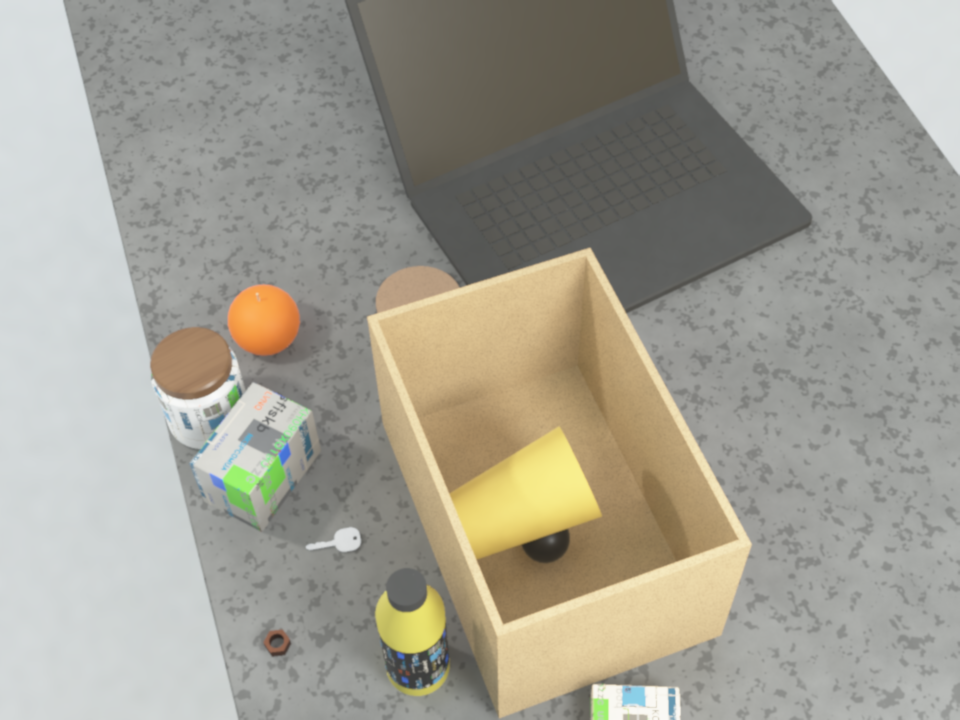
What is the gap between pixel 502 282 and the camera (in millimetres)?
1126

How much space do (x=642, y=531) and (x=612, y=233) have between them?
0.331 metres

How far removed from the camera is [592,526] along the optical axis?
118.1 cm

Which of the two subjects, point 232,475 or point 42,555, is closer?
point 232,475

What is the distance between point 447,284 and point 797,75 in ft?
1.588

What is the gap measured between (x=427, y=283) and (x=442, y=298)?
0.221 metres

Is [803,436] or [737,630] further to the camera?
[803,436]

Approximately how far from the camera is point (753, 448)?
1.227 m

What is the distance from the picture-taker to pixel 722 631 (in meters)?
1.127

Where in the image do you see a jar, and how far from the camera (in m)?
[195,382], 1.160 m

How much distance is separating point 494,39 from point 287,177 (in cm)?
26.2

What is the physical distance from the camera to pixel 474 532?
1085mm

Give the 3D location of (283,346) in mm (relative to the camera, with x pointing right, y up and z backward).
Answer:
(-186, 13, -1270)

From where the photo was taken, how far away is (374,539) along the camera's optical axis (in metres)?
1.181

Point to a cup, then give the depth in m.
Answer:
(525,497), 1.079 m

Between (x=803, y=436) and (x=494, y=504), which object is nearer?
(x=494, y=504)

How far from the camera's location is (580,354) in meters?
1.255

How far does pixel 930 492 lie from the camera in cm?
119.8

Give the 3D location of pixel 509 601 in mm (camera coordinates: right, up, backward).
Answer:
(25, -206, -1143)
